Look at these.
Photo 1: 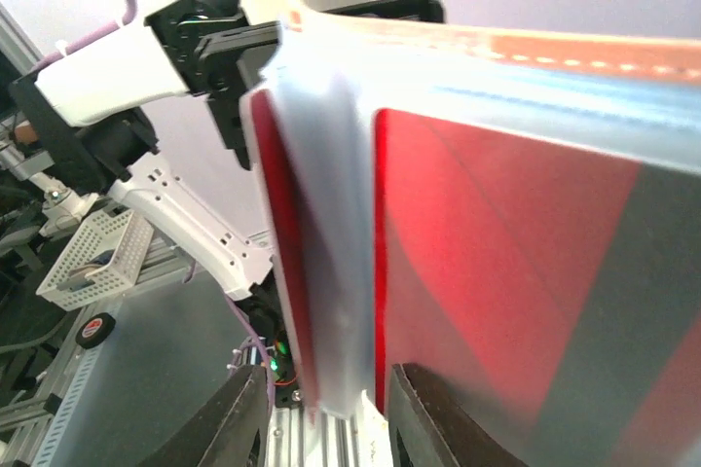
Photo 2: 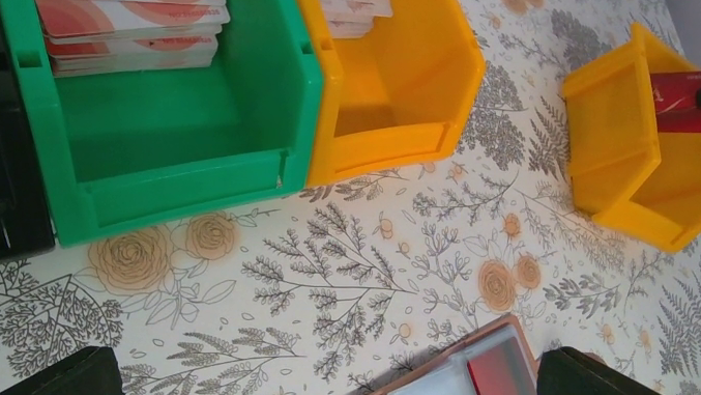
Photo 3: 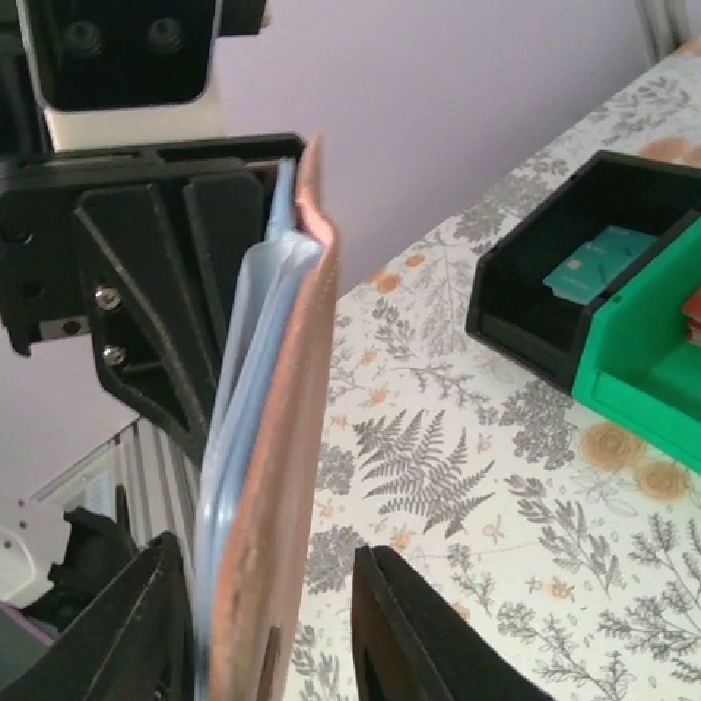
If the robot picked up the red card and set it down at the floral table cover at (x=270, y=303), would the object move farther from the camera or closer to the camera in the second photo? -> closer
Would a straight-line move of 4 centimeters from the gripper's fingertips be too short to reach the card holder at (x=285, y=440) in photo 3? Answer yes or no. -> no
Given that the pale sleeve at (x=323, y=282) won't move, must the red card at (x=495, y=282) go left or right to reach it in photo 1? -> left
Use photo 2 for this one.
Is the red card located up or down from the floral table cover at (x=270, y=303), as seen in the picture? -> up
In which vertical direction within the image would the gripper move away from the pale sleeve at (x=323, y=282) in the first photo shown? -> down
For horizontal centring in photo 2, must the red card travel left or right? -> left
